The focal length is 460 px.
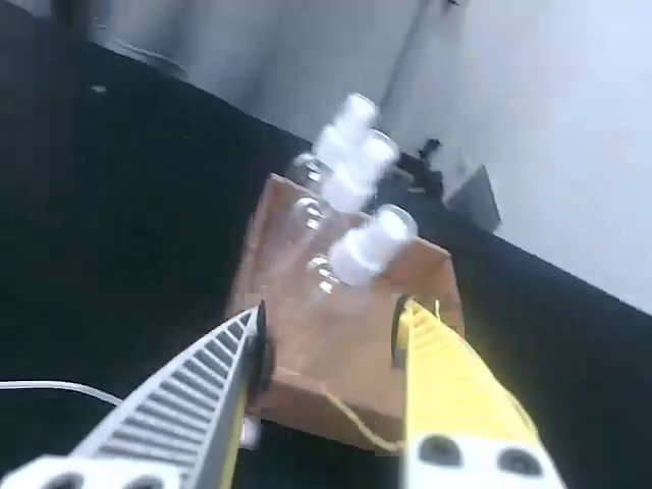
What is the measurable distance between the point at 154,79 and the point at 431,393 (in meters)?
0.454

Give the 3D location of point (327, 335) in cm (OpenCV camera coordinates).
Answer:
(0.9, 7.0, 33.7)

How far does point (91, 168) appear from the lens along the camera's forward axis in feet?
1.161

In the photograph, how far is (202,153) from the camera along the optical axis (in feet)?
1.385

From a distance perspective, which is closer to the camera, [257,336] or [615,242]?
[257,336]

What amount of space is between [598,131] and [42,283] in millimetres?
1099

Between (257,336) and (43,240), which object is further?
(43,240)

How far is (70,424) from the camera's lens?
233 mm

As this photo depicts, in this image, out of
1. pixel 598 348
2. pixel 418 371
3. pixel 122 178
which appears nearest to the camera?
pixel 418 371

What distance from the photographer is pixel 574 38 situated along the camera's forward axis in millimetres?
1146

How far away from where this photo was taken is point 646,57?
93.7 centimetres

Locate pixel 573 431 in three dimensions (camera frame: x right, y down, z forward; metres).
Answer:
(0.212, 0.158, 0.381)

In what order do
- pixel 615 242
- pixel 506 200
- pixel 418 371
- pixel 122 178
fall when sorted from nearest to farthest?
pixel 418 371 → pixel 122 178 → pixel 615 242 → pixel 506 200

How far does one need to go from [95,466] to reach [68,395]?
0.201 metres

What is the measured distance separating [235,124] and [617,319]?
1.562 ft

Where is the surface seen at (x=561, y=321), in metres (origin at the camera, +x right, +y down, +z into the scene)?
(0.251, 0.084, 0.474)

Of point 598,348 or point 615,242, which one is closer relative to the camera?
point 598,348

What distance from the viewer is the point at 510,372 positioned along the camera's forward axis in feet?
1.289

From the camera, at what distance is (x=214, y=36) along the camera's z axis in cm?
57.0

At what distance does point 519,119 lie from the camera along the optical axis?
127.2cm

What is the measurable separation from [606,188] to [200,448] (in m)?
1.081

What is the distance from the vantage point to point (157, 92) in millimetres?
453

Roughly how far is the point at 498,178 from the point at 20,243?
1.237 metres
